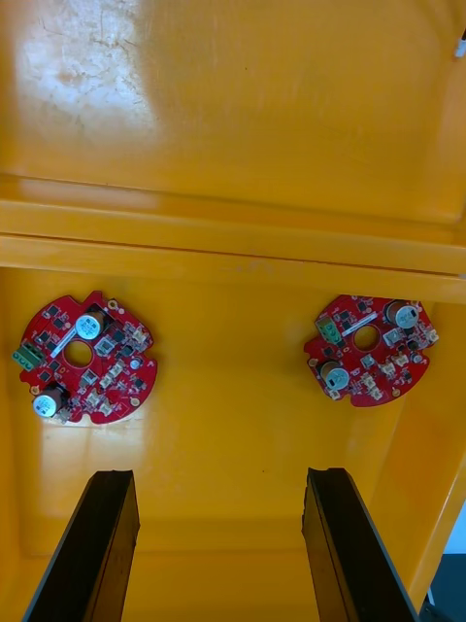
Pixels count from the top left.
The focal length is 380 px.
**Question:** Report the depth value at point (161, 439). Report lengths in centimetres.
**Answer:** 29.3 centimetres

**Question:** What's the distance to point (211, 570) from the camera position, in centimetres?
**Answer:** 33.4 centimetres

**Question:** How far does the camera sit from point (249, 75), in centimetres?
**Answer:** 21.5 centimetres

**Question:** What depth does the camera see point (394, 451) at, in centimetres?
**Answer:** 31.2 centimetres

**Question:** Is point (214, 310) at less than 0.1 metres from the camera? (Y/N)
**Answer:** N

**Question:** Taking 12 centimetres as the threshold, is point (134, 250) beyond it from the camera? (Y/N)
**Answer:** Y

